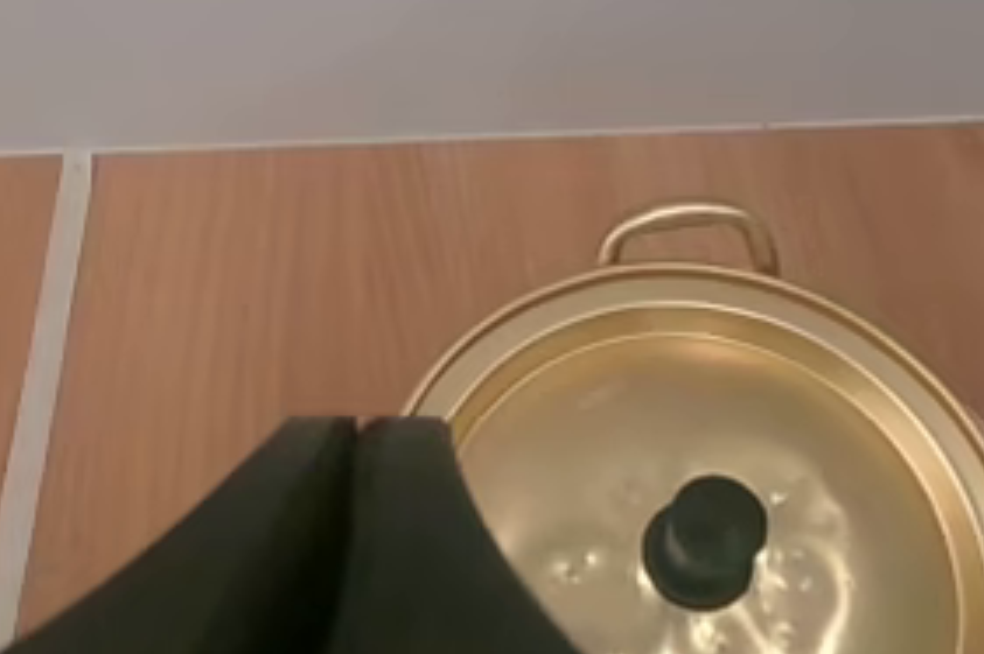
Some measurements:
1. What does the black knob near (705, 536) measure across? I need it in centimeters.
3.3 cm
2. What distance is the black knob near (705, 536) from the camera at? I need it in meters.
0.315 m
